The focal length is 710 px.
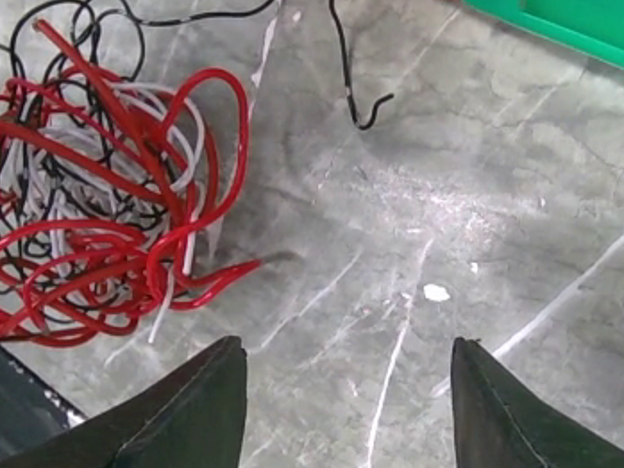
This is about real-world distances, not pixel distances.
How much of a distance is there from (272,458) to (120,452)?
0.181 m

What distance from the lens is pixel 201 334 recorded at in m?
0.269

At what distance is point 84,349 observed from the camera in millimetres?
310

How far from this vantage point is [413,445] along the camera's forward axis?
22.2 cm

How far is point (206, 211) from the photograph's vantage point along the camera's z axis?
22.8 centimetres

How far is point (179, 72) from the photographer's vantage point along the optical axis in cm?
25.6

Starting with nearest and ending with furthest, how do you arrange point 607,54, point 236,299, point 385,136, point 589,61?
1. point 607,54
2. point 589,61
3. point 385,136
4. point 236,299

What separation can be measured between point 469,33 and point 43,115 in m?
0.131

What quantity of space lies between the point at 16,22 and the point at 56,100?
0.107 meters

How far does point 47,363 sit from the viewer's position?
0.327m

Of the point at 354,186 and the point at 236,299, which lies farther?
the point at 236,299

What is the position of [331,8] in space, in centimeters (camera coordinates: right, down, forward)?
(0.6, -6.9, 21.7)

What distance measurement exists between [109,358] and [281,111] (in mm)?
137

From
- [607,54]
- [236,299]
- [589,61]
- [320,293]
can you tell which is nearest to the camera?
[607,54]

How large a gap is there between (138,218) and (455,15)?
114 mm

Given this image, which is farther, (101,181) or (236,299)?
(236,299)

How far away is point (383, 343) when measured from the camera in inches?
8.80

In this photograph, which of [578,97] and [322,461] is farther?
[322,461]

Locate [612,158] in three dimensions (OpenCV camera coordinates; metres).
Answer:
(0.077, -0.020, 0.176)

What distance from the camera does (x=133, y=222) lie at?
0.225 metres

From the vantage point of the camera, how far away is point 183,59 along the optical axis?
255 mm

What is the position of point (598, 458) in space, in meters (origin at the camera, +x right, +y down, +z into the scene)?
(0.034, 0.027, 0.080)

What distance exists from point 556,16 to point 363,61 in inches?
3.05
